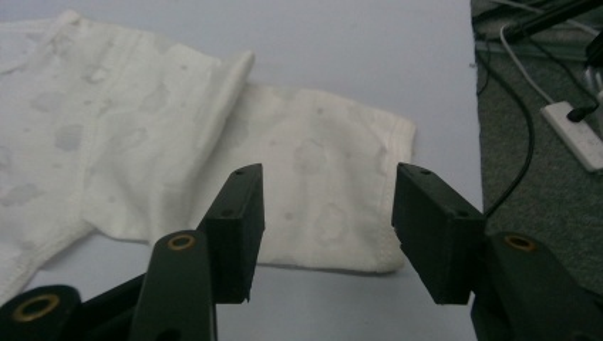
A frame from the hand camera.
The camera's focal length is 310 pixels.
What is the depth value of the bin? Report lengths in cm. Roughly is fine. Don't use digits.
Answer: Can't see any bin
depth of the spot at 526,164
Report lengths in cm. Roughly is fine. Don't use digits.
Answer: Eighty-five centimetres
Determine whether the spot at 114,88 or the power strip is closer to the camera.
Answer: The spot at 114,88
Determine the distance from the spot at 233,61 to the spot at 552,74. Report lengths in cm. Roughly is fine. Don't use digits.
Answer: One hundred twenty-one centimetres
